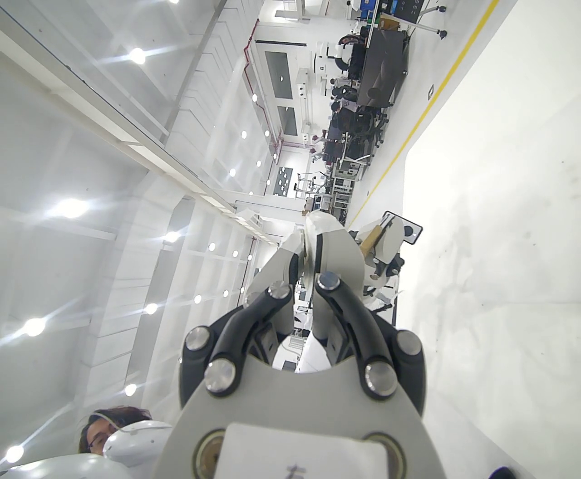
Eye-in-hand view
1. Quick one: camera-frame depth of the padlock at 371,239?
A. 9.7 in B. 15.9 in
A
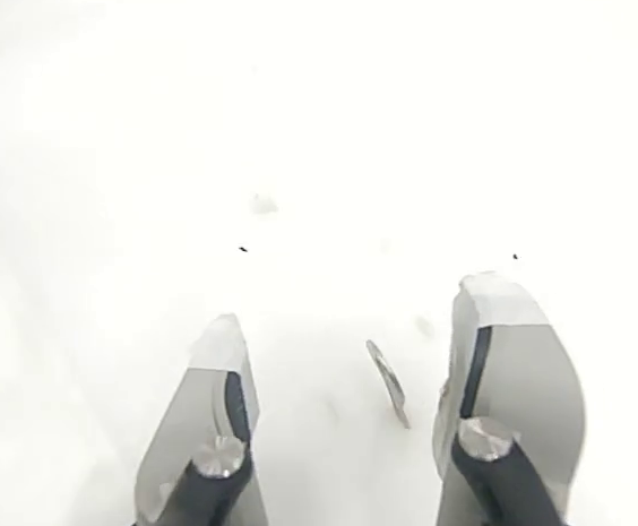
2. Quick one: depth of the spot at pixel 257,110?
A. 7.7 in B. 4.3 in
A
